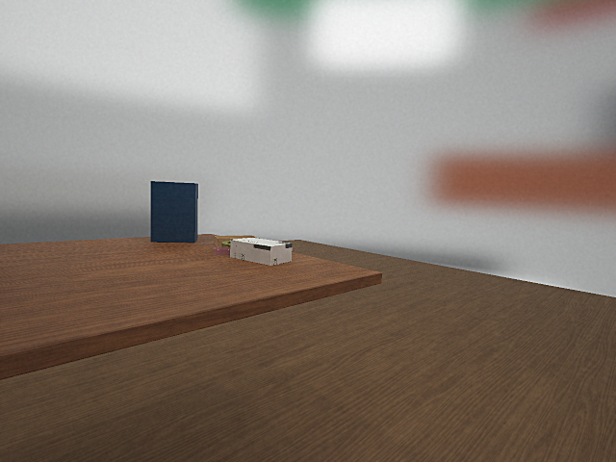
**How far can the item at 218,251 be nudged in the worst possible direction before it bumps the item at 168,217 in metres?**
around 0.21 metres

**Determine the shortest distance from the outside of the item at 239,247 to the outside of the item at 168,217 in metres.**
around 0.29 metres

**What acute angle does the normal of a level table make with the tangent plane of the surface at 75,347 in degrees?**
around 0 deg

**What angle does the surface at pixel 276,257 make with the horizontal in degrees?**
around 90 deg

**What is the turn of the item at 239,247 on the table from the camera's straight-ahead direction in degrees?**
around 54 deg

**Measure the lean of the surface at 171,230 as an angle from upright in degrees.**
around 0 deg

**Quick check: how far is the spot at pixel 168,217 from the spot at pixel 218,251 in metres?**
around 0.31 metres

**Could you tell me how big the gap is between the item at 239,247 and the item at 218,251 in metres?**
around 0.03 metres

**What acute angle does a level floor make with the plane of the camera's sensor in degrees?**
around 84 deg

